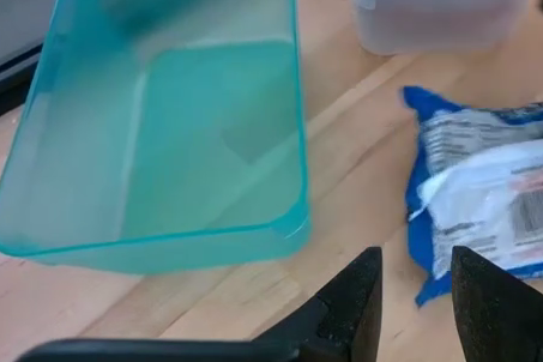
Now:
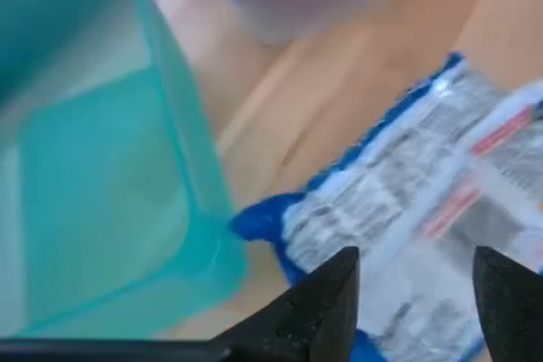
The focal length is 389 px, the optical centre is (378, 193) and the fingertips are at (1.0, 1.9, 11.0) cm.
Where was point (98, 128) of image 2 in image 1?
[214, 81]
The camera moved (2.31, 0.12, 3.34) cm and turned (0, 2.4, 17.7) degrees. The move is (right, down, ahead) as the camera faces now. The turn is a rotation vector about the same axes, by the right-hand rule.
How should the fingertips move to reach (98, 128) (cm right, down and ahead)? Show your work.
Same point in image 1: (214, 81)
Lens distortion: small
With the camera's turn undone = (214, 81) rotated by (0, -2.4, -17.7) degrees = (168, 138)
Parallax in x = 168 - 98 = 70 px
Pixels from centre = 168 - 378 = -210 px
Depth = (focal length · move right - pixels from centre · move ahead) / parallax = (389 · 2.31 - (-210) · 3.34) / 70 = (898.59 - (-701.4)) / 70 = 1599.99 / 70 = 22.9 cm
Right of the camera ≈ -16.7 cm
Down from the camera ≈ -3.8 cm
From the fingertips = (right, down, depth) - fingertips = (-16.7, -3.8, 22.9) - (1.0, 1.9, 11.0) = (-17.7, -5.7, 11.9) cm
Is that point where the fingertips would close? no
